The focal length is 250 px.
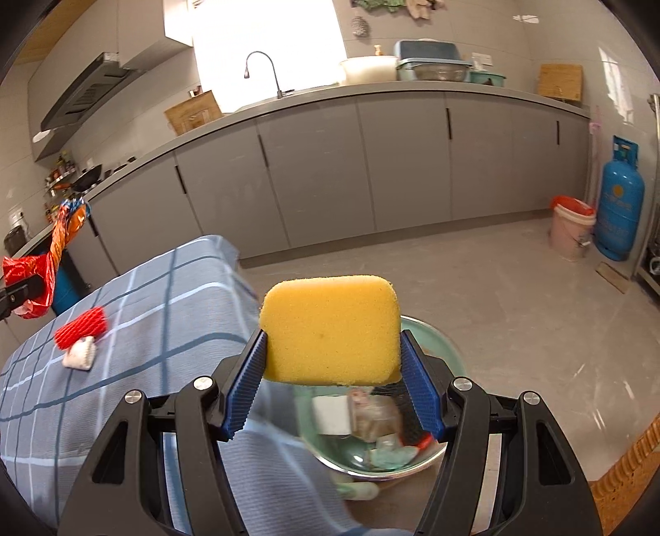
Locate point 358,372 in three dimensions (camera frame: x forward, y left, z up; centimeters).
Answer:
(10.7, -1.2, -4.5)

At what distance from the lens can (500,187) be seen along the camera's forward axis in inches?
42.36

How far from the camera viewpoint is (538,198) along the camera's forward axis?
1.096 m

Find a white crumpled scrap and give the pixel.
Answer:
[81, 357]

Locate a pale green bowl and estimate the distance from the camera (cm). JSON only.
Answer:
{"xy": [437, 346], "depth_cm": 30.9}

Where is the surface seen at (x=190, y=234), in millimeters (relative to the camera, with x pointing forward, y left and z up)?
(1171, 728, 190)

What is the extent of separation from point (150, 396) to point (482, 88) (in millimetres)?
1428

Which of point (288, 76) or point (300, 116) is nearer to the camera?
point (300, 116)

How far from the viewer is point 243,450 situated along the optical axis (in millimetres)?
130

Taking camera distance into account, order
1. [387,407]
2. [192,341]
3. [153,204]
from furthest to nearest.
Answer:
[153,204] > [387,407] > [192,341]

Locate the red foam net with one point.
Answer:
(81, 328)

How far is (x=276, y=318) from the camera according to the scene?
0.393ft

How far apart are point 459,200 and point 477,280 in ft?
1.468

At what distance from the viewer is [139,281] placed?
14.71 inches

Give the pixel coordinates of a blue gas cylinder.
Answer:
(621, 198)

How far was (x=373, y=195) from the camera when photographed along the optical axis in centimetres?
111.2

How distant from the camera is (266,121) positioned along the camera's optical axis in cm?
90.2

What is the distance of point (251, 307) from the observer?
36.4 cm

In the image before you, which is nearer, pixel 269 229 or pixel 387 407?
pixel 387 407

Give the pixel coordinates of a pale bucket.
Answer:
[571,231]

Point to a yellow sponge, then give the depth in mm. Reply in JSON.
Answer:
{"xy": [330, 328], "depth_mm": 116}

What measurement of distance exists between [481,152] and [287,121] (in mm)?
911

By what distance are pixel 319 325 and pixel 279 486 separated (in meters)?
0.115
